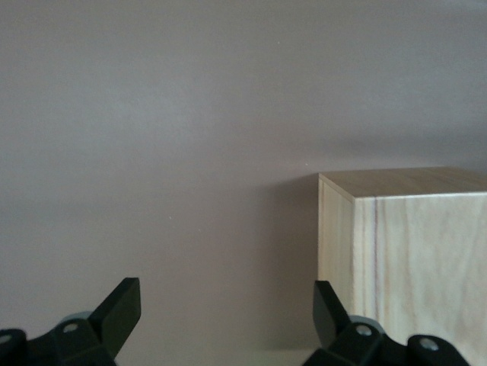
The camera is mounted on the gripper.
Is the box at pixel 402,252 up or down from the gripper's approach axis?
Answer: Down
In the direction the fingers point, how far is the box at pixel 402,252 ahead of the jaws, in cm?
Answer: About 23 cm
